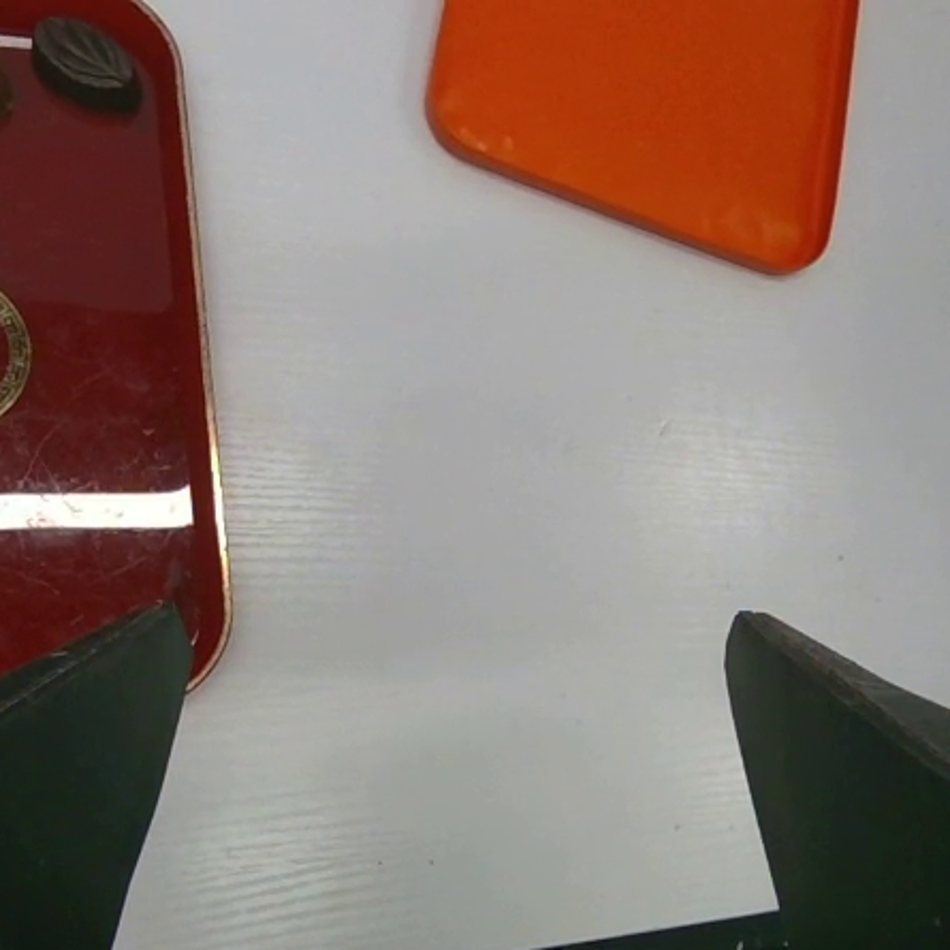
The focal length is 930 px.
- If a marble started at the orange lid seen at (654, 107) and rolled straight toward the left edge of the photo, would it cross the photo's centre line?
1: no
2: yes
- 2
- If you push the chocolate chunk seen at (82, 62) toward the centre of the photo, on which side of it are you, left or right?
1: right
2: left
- 2
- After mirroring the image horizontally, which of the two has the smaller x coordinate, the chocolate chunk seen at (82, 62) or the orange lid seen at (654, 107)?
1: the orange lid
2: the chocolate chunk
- 1
